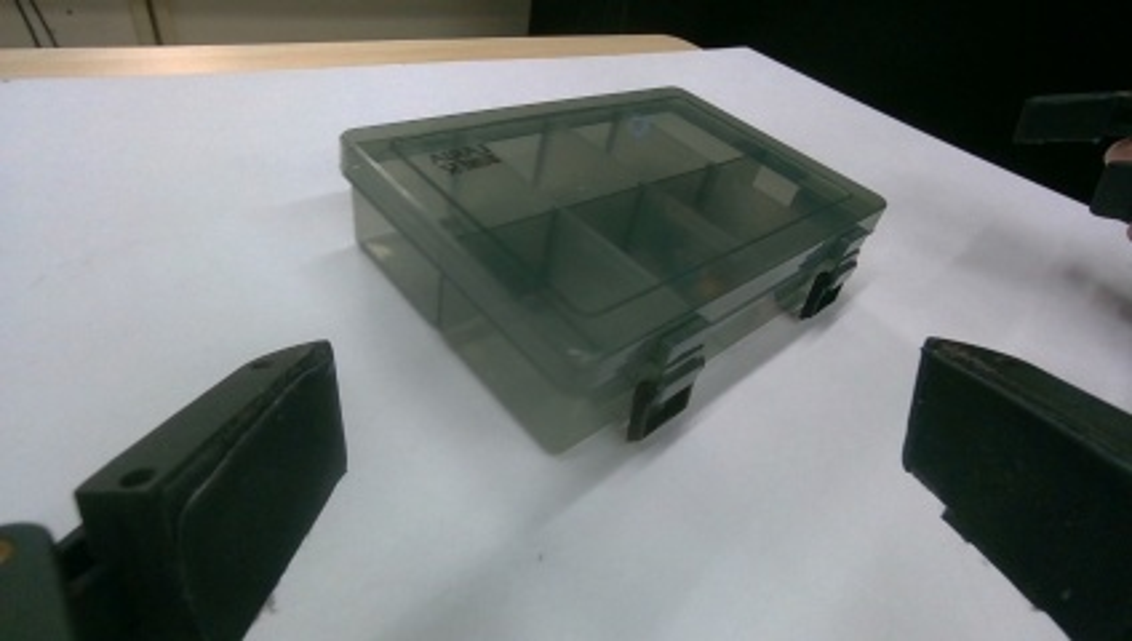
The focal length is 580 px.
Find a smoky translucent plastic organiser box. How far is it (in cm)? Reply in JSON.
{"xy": [599, 231], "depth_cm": 21.0}
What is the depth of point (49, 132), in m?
0.250
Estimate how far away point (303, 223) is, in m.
0.240
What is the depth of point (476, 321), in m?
0.184
